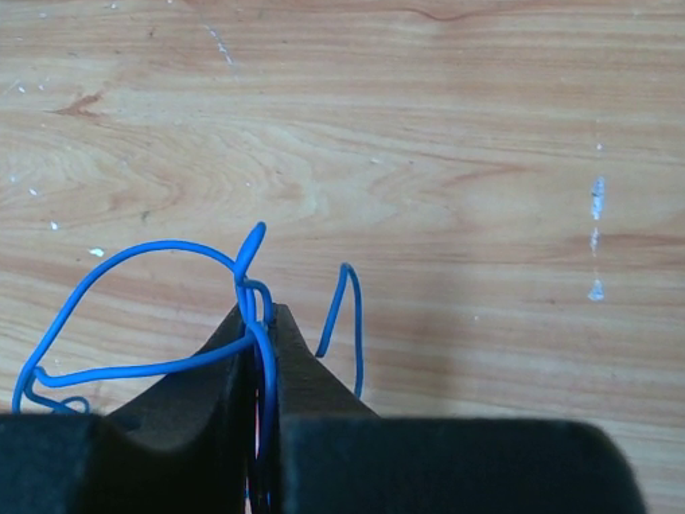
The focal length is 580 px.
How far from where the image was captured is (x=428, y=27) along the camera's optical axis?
230mm

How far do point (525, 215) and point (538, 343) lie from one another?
44 millimetres

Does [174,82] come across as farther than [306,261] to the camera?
Yes

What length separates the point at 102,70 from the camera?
0.253 metres

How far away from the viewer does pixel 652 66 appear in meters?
0.212

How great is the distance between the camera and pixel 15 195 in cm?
24.7

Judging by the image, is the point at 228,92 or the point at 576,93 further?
the point at 228,92

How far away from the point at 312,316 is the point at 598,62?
0.452 feet

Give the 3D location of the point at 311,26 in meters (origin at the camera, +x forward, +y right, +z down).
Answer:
(0.239, -0.013, -0.097)

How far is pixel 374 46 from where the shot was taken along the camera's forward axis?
0.232 metres

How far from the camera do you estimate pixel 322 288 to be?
213 millimetres

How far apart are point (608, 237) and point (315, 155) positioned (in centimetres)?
10.7

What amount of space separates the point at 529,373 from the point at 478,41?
0.408 ft

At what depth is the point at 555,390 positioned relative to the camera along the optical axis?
19.4 cm

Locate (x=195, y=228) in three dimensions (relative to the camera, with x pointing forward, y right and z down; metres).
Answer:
(0.228, -0.059, -0.012)

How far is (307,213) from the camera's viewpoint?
221mm

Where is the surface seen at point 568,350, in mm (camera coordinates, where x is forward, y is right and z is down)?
(196, 73, 30)

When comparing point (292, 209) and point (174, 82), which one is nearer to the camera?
point (292, 209)

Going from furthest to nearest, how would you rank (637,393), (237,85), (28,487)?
1. (237,85)
2. (637,393)
3. (28,487)

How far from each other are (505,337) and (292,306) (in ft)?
0.244

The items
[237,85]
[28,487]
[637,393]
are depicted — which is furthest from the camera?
[237,85]

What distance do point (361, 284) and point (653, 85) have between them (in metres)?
0.123

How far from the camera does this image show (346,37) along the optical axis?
235mm
